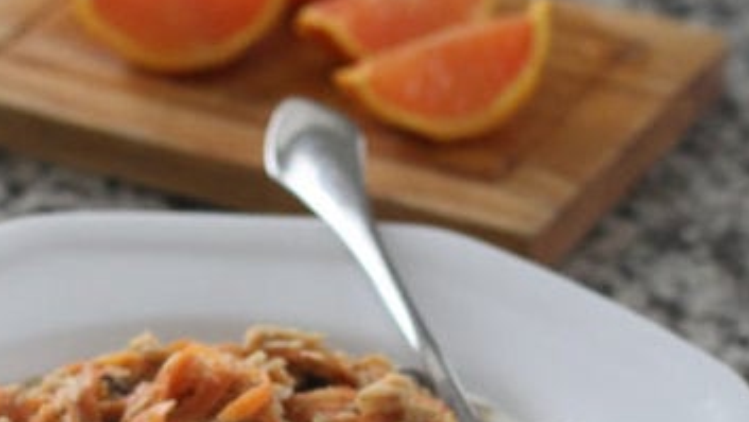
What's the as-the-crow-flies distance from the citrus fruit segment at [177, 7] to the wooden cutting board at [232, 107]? 2.9 centimeters
